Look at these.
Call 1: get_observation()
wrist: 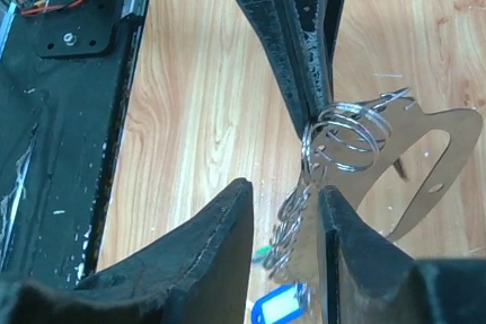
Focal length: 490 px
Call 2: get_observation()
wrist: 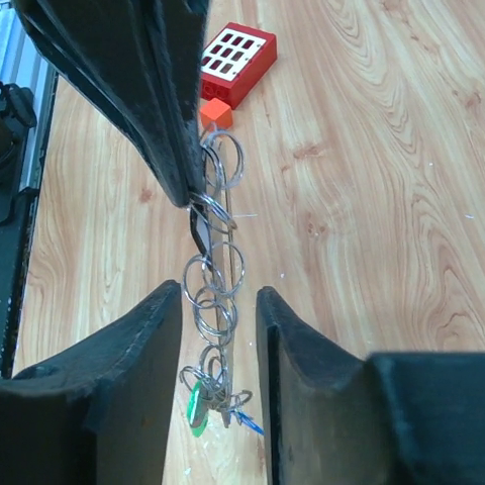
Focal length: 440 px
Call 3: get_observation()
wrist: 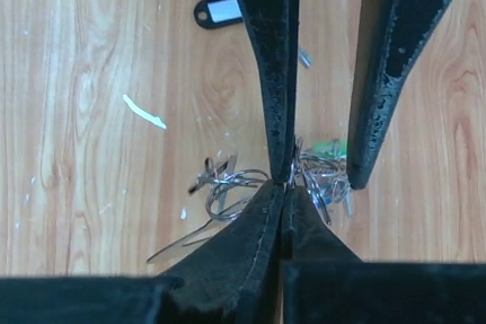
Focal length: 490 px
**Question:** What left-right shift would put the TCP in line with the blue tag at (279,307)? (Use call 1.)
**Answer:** left 0.9 cm

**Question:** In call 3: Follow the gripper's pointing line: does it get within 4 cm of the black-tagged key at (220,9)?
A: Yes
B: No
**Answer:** B: No

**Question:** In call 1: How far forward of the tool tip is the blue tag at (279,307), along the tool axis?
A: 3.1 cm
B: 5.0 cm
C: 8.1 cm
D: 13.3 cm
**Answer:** A: 3.1 cm

